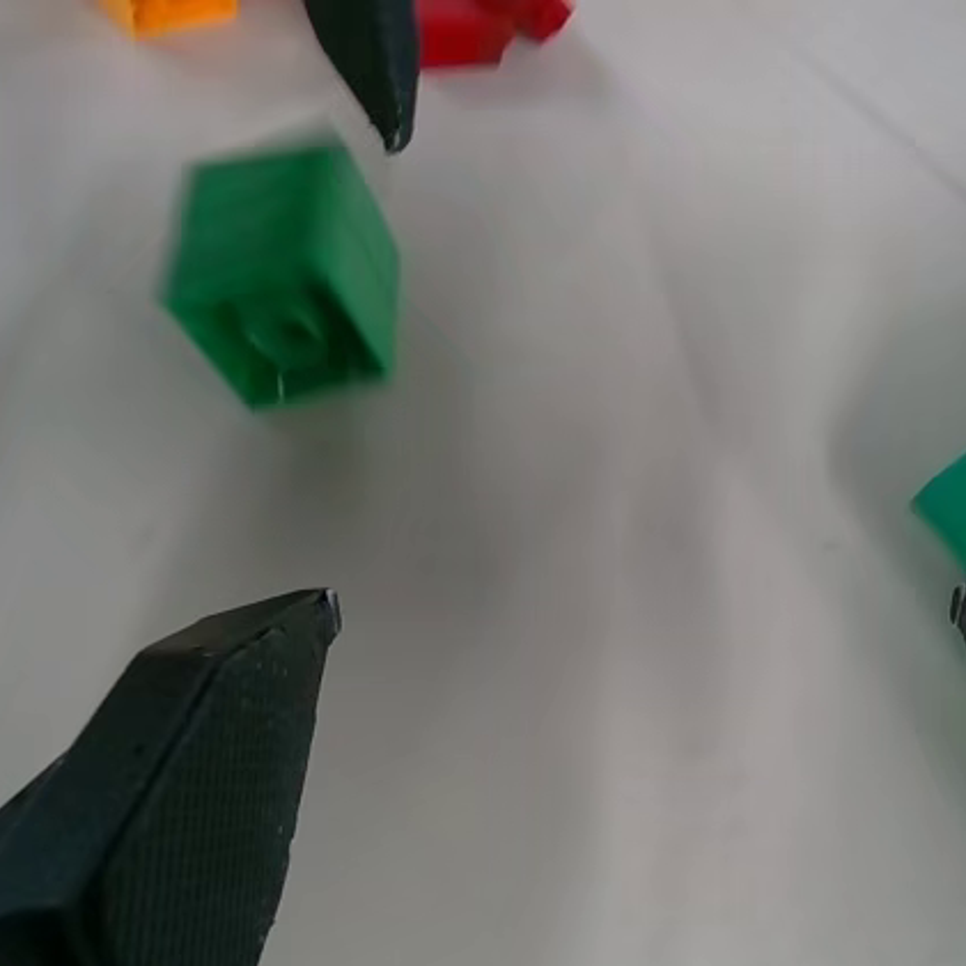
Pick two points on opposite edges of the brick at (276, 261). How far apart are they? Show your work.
Actual size ≈ 5.0 cm
Endpoints: (250, 152), (310, 397)
Apparent size = √((310 − 250)² + (397 − 152)²) = 252 px
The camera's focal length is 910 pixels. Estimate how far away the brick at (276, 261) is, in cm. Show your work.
Distance from the camera = focal length × actual size ÷ apparent size = 910 × 5.0 ÷ 252 = 18.1 cm
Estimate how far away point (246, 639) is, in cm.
7.9
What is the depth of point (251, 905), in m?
0.076
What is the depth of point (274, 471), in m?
0.188
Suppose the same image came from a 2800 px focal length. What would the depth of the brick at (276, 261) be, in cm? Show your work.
Distance from the camera = focal length × actual size ÷ apparent size = 2800 × 5.0 ÷ 252 = 55.6 cm
